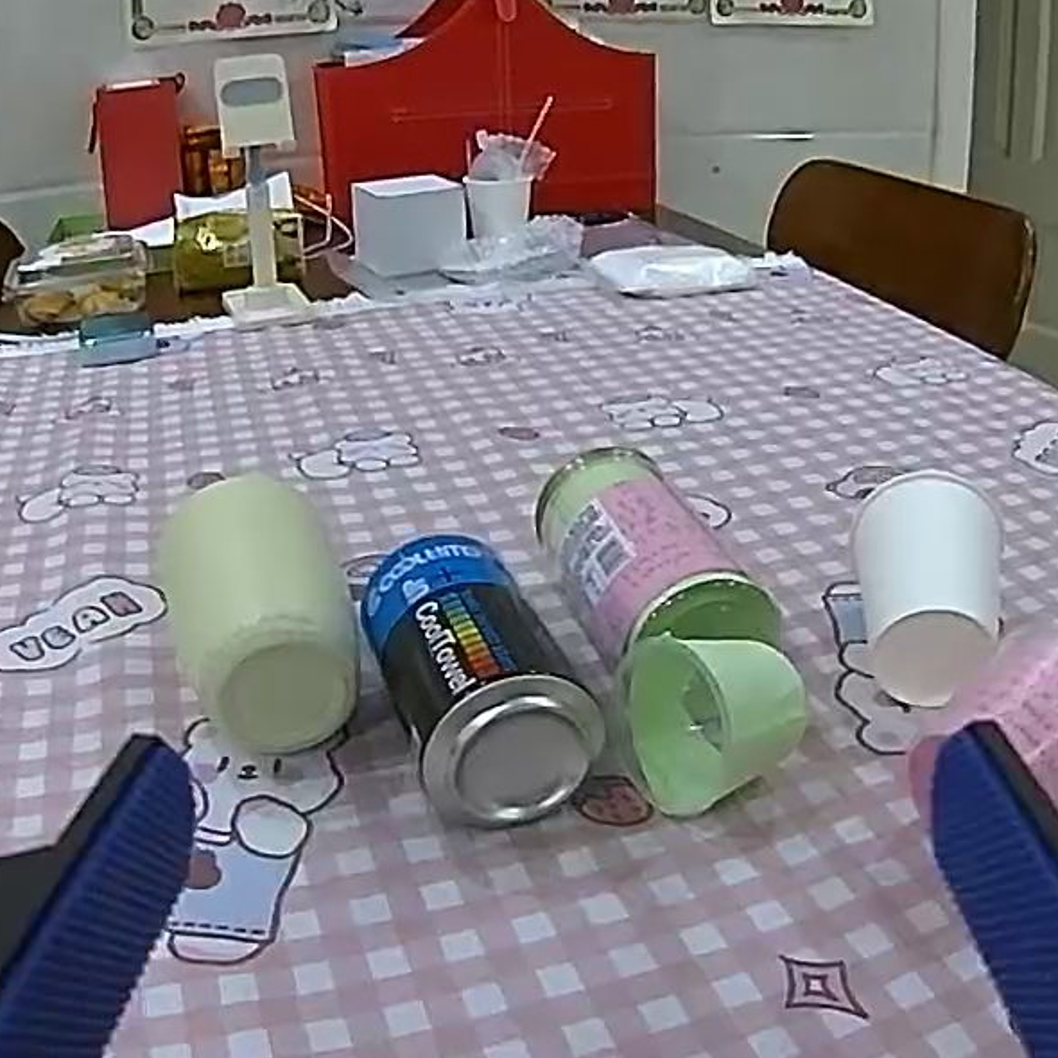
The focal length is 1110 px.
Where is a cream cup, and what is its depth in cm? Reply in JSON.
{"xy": [262, 615], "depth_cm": 38.7}
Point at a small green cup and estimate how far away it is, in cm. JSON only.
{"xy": [714, 723], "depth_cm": 35.9}
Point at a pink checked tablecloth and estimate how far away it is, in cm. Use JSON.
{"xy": [477, 1046], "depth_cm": 28.5}
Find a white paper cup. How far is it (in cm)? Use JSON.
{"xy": [929, 585], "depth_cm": 42.2}
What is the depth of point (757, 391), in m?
0.773
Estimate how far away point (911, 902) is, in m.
0.333
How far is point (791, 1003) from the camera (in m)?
0.297
